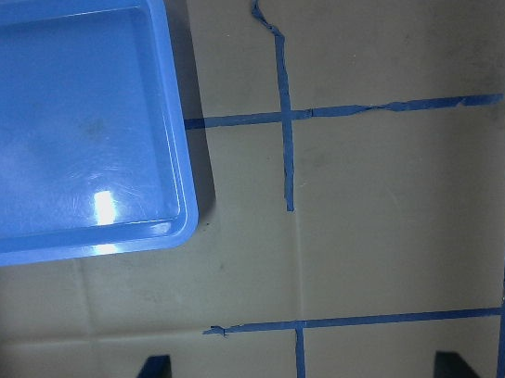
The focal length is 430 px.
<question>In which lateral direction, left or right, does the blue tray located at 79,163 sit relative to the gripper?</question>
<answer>left</answer>
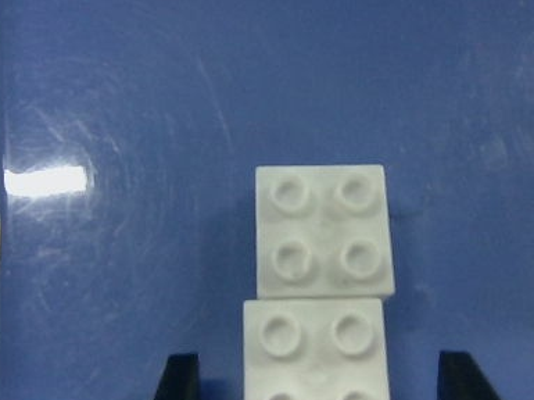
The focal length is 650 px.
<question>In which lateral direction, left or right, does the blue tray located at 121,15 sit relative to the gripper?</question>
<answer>left</answer>
